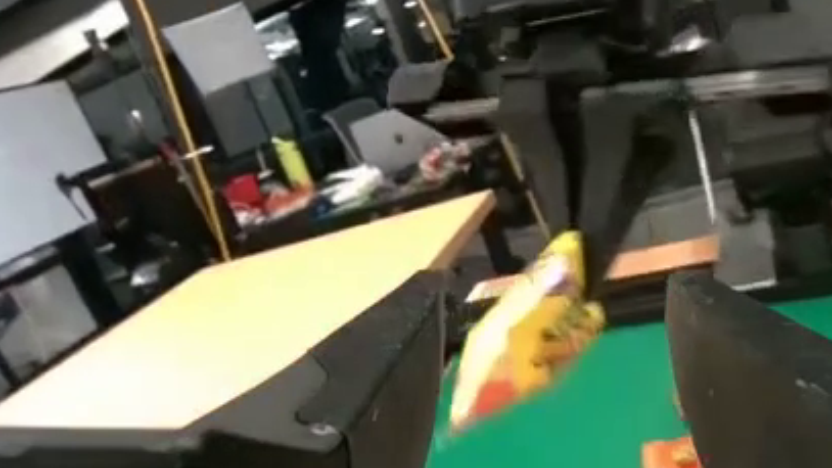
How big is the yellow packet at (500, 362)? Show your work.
Real size ≈ 6.6 cm
Edges: (450, 413), (583, 280)
Apparent size = sqrt((583 - 450)^2 + (413 - 280)^2) = 188 px
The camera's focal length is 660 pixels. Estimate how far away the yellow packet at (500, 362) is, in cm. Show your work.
Distance from the camera = focal length * real size / apparent size = 660 * 6.6 / 188 = 23.2 cm
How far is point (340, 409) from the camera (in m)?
0.062
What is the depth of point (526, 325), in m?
0.229
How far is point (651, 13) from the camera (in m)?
0.245
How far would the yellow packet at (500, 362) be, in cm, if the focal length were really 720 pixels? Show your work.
Distance from the camera = focal length * real size / apparent size = 720 * 6.6 / 188 = 25.3 cm
